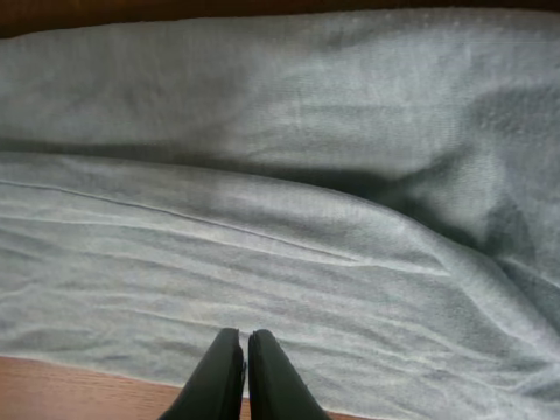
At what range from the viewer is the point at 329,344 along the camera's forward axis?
0.169 meters

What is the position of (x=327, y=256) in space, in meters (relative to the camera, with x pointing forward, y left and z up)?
(0.153, -0.018, -0.018)

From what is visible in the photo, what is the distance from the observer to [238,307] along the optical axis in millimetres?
171

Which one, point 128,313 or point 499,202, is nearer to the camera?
point 499,202

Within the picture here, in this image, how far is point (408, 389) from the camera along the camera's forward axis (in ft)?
0.555

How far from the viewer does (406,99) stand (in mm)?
125

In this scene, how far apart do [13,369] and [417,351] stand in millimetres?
244

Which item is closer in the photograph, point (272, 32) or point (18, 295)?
point (272, 32)

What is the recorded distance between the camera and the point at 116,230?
0.169 metres

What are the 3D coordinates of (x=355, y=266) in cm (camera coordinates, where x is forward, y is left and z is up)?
(15.2, -2.9, -2.2)

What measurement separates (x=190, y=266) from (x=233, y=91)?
79mm

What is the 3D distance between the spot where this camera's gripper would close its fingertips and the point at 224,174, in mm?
73

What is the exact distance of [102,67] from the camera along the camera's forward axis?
140mm

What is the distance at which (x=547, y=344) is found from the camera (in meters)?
0.149

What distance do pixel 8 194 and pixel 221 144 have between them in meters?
0.117

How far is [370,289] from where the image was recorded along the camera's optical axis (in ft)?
0.508

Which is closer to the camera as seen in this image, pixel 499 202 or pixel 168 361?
pixel 499 202

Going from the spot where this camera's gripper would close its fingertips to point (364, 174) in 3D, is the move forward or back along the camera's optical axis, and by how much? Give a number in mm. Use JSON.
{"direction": "forward", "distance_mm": 43}

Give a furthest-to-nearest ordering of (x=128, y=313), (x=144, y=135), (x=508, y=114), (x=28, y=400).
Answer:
(x=28, y=400), (x=128, y=313), (x=144, y=135), (x=508, y=114)

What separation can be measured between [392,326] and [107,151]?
0.456ft

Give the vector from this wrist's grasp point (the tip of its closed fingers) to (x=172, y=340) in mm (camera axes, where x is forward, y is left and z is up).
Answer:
(93, 46, -32)

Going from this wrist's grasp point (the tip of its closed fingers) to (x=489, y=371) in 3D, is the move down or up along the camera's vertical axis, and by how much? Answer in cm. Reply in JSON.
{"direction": "down", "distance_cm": 3.0}

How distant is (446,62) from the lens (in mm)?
119

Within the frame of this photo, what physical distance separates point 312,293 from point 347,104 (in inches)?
3.05

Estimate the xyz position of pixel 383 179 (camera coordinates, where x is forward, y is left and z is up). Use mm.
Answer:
(137, -36, 11)

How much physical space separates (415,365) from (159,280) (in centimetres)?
11.9

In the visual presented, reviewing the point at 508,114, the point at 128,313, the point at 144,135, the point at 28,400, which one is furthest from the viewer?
the point at 28,400
